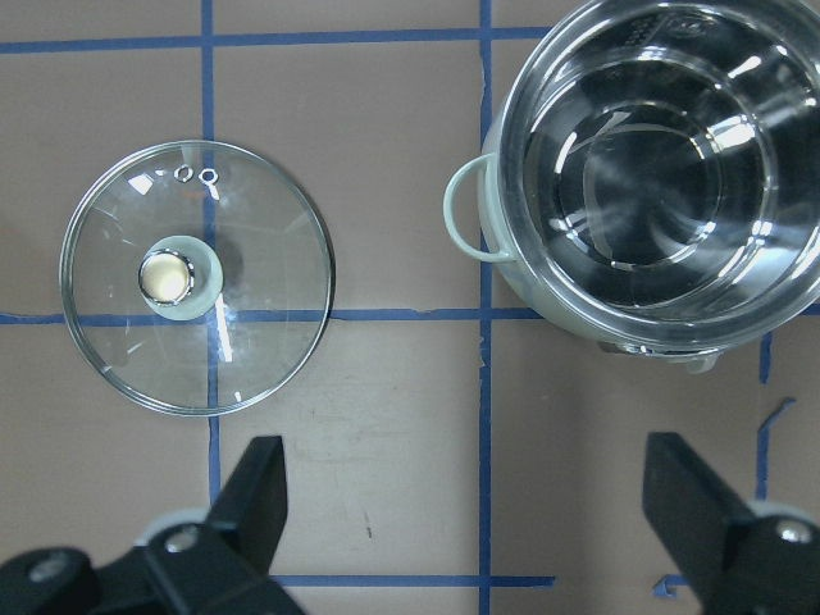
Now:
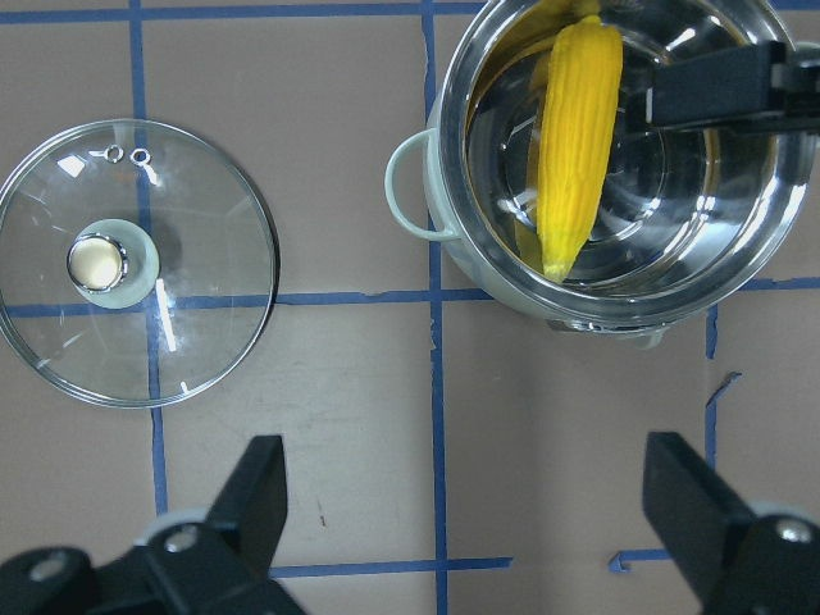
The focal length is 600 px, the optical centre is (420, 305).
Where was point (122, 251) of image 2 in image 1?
[189, 266]
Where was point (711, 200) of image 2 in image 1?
[768, 225]
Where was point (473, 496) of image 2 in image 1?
[518, 514]
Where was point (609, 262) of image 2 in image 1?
[661, 284]
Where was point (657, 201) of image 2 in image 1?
[712, 225]
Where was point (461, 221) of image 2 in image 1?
[517, 241]
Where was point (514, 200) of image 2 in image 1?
[566, 220]
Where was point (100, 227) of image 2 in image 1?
[169, 243]
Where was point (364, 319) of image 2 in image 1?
[415, 335]
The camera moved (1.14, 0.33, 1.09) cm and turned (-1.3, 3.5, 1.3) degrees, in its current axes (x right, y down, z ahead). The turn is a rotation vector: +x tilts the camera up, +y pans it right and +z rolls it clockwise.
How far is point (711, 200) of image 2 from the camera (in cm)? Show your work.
Same point in image 1: (768, 225)
Lens distortion: small
Without the rotation = (768, 225) rotated by (1.3, -3.5, -1.3) degrees = (720, 207)
Disparity in x = 720 − 711 = 9 px, too small to triangulate
Depth by eye ≈ 42.2 cm
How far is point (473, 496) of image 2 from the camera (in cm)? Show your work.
Same point in image 1: (518, 514)
Lens distortion: small
Without the rotation = (518, 514) rotated by (1.3, -3.5, -1.3) degrees = (485, 495)
Disparity in x = 485 − 473 = 12 px
Pixels from centre = 485 − 420 = 65 px
Depth = (focal length × move right − pixels from centre × move ahead) / disparity = (600 × 1.14 − 65 × 1.09) / 12 = (684 − 70.85) / 12 = 613.15 / 12 = 51.1 cm
